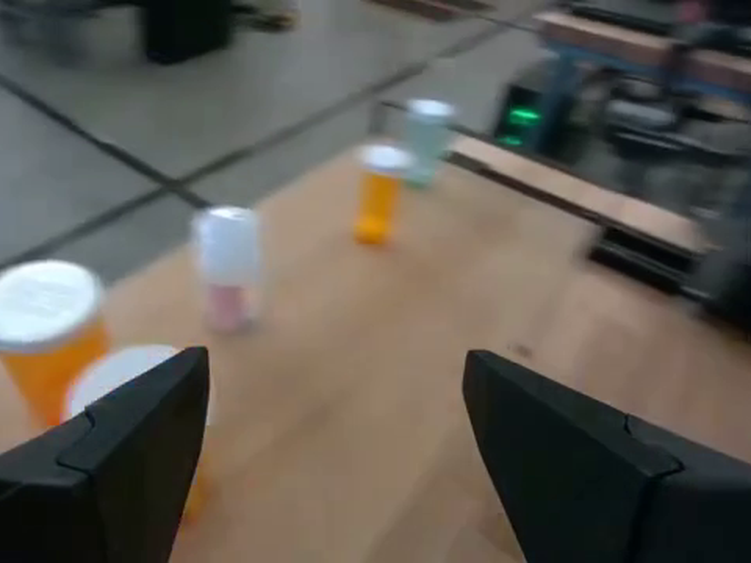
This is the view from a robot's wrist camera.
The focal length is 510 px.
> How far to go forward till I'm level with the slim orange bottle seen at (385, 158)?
21.6 cm
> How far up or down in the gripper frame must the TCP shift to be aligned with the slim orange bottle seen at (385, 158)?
Up: 2.3 cm
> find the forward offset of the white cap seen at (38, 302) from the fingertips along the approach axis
8.4 cm
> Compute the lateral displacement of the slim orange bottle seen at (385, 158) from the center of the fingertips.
Right: 4.0 cm
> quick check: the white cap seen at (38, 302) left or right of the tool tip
Left
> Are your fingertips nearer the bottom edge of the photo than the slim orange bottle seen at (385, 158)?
Yes
